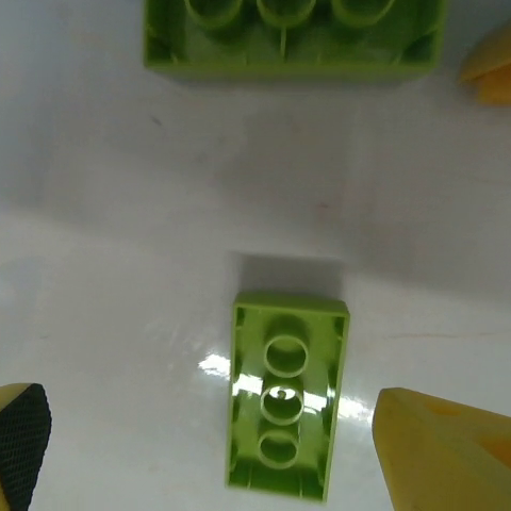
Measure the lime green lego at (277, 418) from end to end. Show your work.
Actual size ≈ 6.4 cm
Edge pixels: (269, 491), (293, 295)
Size in the image = sqrt((293 - 269)^2 + (491 - 295)^2) = 197 px
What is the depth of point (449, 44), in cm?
10.3
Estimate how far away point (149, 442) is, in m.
0.15
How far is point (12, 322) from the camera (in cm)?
15.2
